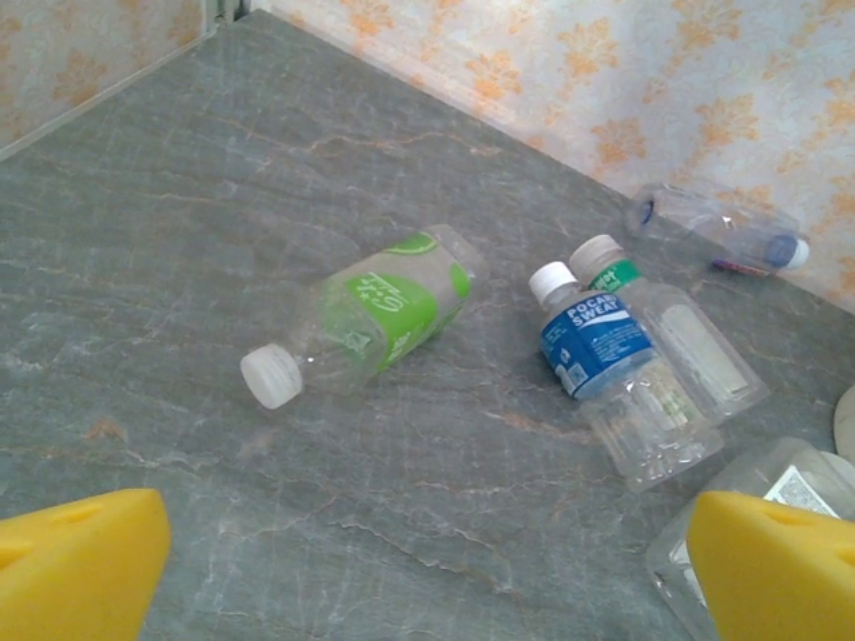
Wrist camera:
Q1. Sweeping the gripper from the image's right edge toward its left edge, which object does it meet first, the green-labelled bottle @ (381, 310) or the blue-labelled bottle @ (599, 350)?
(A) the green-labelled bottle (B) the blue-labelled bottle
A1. (B) the blue-labelled bottle

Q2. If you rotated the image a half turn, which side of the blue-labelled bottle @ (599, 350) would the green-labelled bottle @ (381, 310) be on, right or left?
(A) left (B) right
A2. (B) right

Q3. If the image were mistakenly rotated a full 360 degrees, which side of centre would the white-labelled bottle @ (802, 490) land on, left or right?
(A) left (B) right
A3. (B) right

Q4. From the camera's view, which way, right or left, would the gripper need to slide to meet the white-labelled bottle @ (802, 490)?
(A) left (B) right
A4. (B) right

